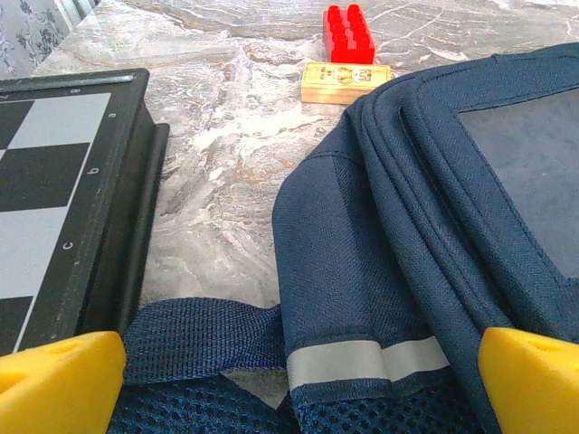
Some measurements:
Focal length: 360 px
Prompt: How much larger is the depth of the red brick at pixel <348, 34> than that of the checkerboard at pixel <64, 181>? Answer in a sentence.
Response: That's about 0.112 m.

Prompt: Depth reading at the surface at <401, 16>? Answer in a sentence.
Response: It's 0.323 m away.

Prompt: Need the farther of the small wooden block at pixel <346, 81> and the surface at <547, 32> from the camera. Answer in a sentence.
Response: The more distant is the surface at <547, 32>.

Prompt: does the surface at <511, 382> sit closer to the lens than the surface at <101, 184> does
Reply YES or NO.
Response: YES

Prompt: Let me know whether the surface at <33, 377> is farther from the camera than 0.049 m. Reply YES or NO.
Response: YES

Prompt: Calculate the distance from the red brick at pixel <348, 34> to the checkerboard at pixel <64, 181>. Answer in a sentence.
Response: My estimate is 0.218 m.

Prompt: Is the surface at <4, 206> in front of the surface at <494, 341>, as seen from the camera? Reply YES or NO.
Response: NO

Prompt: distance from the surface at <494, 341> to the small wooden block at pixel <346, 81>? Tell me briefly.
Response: About 0.196 m, straight-line.

